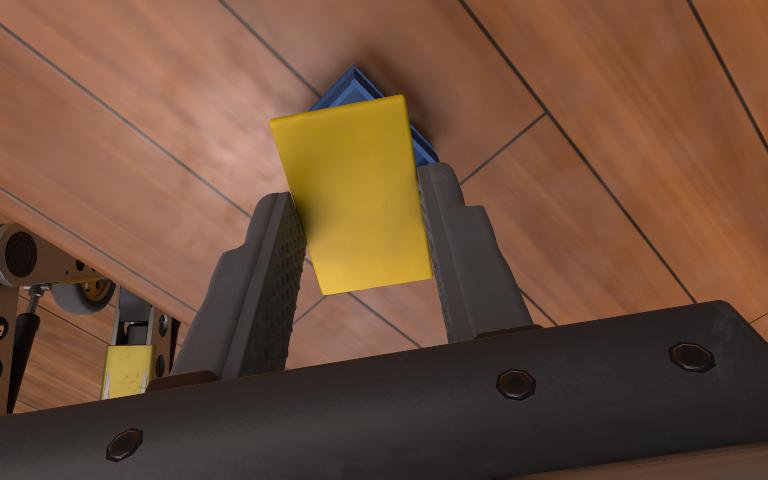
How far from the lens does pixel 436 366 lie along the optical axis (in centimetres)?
6.3

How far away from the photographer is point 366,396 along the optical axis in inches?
2.42

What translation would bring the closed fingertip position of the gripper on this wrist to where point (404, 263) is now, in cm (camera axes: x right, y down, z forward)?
(1.5, 1.9, 0.8)

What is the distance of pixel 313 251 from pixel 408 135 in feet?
0.161

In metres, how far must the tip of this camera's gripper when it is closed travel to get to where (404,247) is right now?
0.020

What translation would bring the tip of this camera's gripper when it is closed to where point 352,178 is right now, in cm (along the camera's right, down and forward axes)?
(-0.2, -0.8, -0.8)

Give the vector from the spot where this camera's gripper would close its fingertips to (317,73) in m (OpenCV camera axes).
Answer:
(-0.034, -0.093, 0.149)

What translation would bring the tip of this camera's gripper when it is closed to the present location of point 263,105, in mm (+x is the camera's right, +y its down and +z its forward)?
(-69, -75, 157)

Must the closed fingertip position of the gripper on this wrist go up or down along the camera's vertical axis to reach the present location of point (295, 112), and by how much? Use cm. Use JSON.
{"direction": "up", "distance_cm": 7.2}

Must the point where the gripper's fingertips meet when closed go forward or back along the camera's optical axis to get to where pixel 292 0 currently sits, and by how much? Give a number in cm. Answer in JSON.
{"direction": "forward", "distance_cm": 12.7}

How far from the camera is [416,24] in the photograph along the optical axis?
0.289 metres

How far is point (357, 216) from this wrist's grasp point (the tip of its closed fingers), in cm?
0.4

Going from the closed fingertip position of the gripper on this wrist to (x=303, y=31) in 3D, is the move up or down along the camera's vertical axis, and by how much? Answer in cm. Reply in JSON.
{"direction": "up", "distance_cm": 11.3}

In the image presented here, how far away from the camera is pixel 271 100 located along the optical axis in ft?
1.010

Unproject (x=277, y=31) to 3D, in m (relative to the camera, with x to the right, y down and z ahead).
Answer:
(-0.063, -0.124, 0.287)

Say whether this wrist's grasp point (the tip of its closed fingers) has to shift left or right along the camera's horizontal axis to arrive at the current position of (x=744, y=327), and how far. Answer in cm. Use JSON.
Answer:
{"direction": "right", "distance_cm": 5.2}

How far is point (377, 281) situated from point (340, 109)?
5.9 cm

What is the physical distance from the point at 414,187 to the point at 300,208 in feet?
0.117

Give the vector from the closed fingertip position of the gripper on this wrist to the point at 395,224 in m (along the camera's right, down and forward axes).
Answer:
(0.011, 0.006, 0.001)

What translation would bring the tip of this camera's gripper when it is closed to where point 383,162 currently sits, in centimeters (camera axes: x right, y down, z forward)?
(0.8, -1.2, -1.0)
